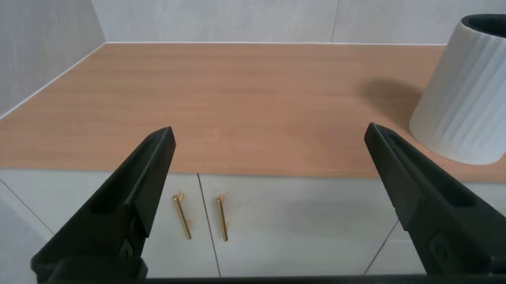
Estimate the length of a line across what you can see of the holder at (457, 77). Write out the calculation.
True size: about 22.7 cm
Endpoints: (457, 24), (457, 161)
Apparent size = 161 - 24 = 137 px
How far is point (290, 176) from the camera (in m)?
0.45
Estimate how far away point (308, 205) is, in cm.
52.5
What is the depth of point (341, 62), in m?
0.81
